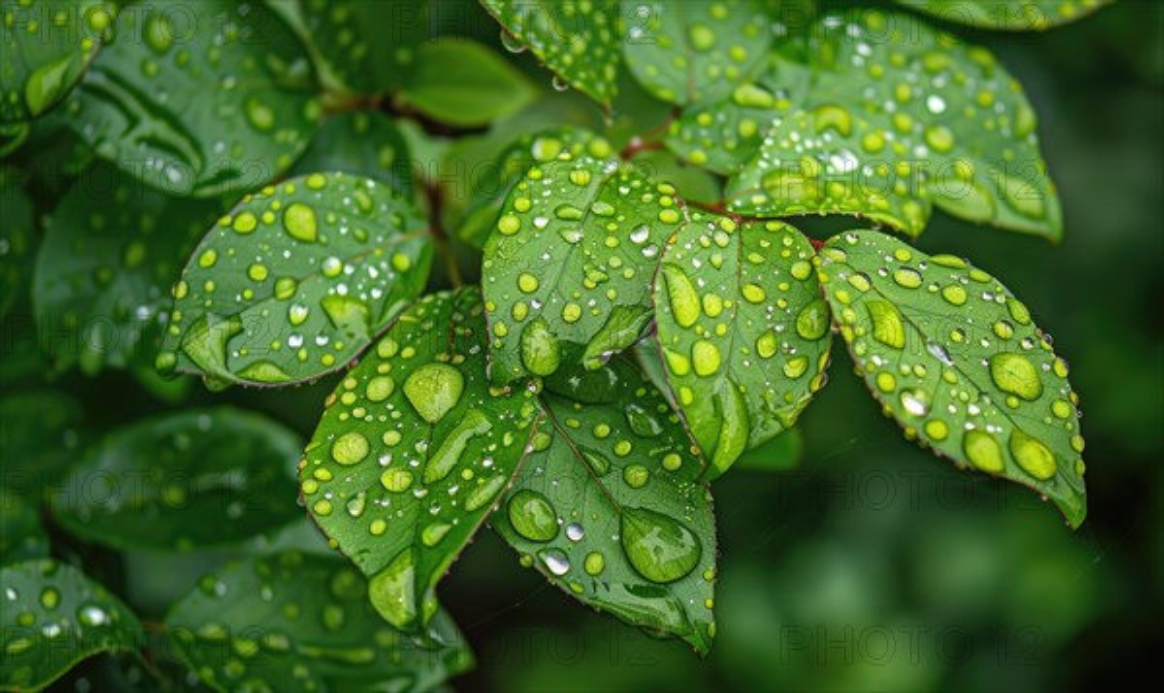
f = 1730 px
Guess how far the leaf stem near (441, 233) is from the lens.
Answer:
Around 8.6 inches.
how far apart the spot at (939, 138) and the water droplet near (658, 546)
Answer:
Around 2.7 inches.
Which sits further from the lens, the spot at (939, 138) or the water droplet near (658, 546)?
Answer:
The spot at (939, 138).
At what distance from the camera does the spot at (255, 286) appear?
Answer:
Around 7.5 inches.
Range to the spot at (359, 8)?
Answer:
Around 9.0 inches.
